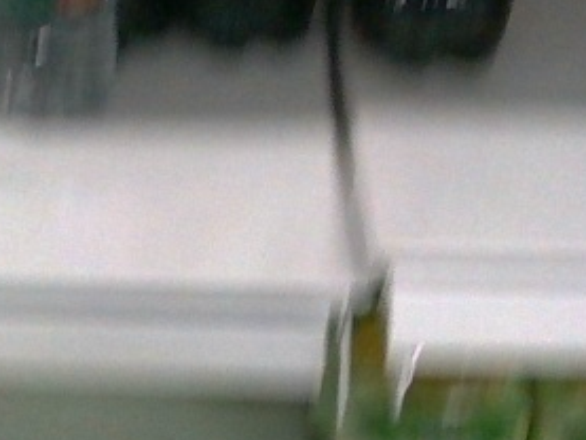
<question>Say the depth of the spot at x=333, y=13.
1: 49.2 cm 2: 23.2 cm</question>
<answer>1: 49.2 cm</answer>
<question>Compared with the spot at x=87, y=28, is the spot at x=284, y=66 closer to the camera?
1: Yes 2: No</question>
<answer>2: No</answer>
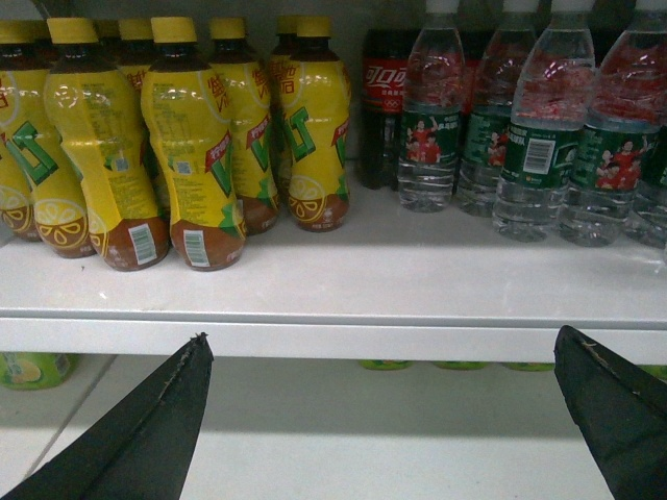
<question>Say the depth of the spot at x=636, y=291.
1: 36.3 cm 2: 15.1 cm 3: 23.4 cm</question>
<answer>1: 36.3 cm</answer>
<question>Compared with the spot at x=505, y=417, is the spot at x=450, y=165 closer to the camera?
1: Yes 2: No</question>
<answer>1: Yes</answer>
